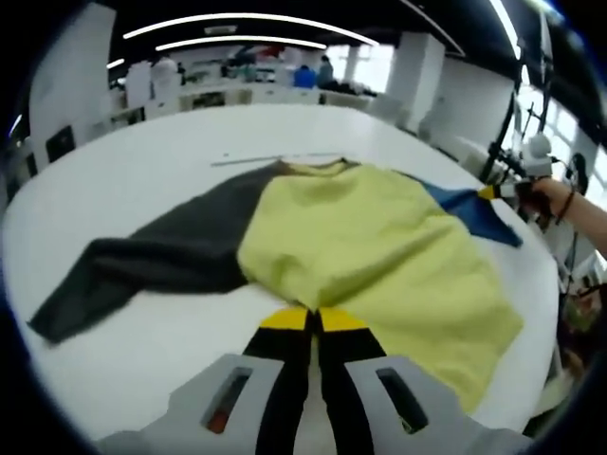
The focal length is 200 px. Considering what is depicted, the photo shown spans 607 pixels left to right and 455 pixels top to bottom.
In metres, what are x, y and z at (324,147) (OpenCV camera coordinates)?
(0.029, -0.157, 0.402)

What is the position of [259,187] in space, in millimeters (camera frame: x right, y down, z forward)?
(-65, -45, 247)

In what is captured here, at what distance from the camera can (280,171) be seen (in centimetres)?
28.1

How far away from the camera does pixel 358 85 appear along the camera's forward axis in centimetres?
340.2

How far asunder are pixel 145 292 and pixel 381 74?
5605mm

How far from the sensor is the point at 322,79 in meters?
3.703

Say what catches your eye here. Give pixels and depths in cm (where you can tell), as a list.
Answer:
- white table (141, 161)
- blue sleeve (469, 204): 29.3 cm
- dark grey sleeve (152, 256): 13.9 cm
- thin pale strip (275, 158): 33.0 cm

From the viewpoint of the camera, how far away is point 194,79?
11.948ft

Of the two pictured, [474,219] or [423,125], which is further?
[423,125]

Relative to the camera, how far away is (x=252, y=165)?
303 mm

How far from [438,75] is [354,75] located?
2488 millimetres

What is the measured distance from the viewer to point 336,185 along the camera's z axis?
237 millimetres

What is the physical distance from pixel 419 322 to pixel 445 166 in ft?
1.796

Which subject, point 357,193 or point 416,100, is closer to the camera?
point 357,193

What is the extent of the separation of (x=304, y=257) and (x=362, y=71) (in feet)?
19.463

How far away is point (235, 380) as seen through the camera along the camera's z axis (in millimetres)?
50

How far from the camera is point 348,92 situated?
222.3cm

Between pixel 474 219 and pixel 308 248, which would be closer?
pixel 308 248
